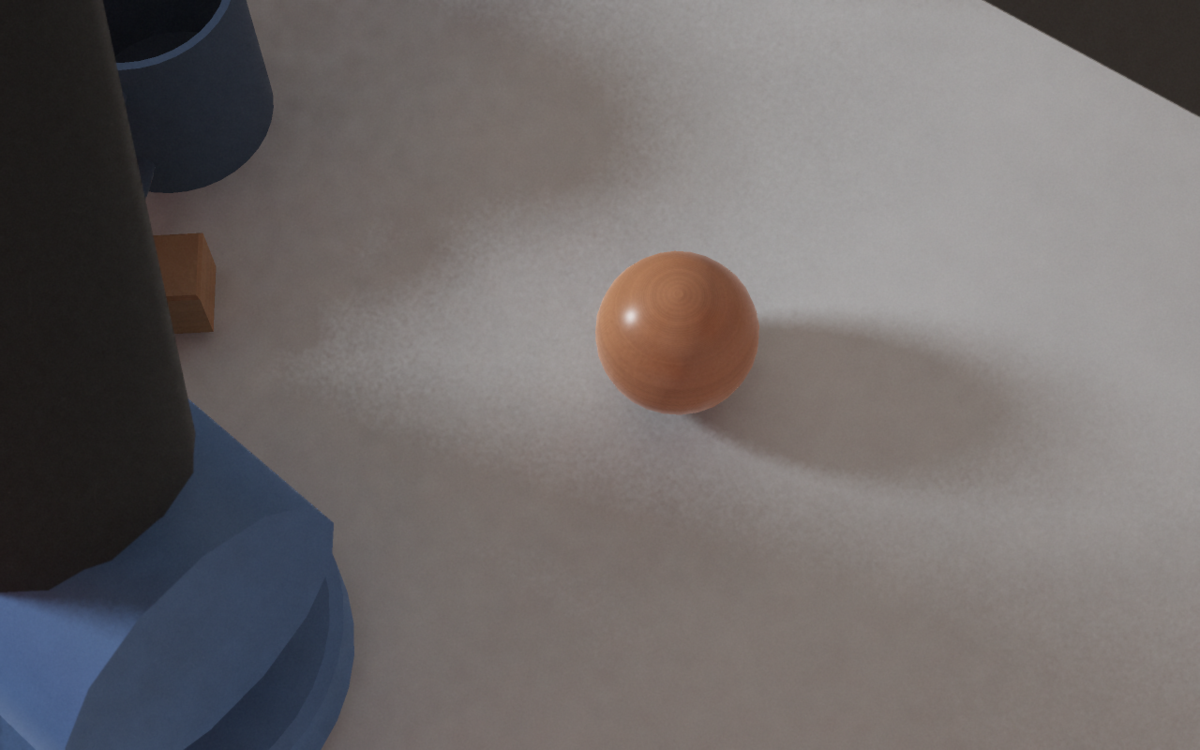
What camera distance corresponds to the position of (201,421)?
549mm

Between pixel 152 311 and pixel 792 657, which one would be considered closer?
pixel 152 311

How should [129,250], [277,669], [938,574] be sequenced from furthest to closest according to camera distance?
[938,574]
[277,669]
[129,250]

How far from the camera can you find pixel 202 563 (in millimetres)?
508

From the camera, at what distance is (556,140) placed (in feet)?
2.470

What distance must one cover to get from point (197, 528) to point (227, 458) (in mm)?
31

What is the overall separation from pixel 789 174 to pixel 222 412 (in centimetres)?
22.9

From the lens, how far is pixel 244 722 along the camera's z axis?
0.618 meters

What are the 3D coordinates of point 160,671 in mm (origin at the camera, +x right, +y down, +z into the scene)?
(-118, 80, 530)

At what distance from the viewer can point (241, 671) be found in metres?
0.576

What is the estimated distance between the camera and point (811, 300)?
28.36 inches

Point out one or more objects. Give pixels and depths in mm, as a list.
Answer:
- mug (189, 88): 693 mm

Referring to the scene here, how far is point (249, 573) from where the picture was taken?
53.6 cm

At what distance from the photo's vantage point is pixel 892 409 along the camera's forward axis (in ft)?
2.298

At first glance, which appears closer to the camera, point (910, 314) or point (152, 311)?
point (152, 311)

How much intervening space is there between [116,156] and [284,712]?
261 mm

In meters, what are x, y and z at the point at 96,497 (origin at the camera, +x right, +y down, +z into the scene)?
(-0.122, 0.030, 0.478)

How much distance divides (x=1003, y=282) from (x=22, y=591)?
1.237 ft
